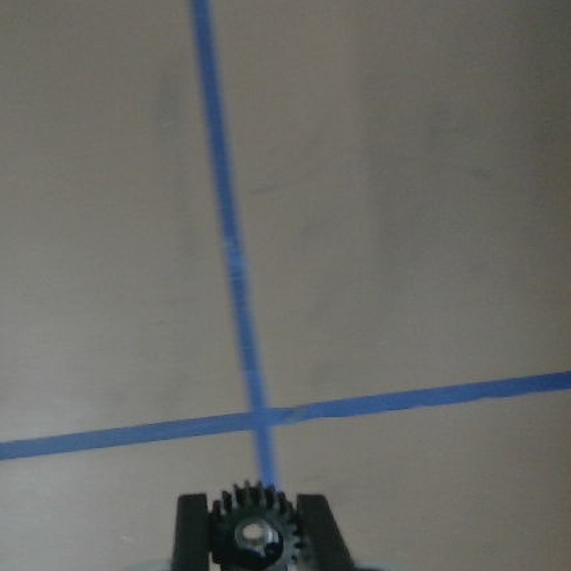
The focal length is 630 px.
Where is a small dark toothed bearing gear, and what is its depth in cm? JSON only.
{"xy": [254, 523], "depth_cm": 13.8}
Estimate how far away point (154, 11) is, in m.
0.309
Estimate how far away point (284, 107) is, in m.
0.316
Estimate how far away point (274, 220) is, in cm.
32.4
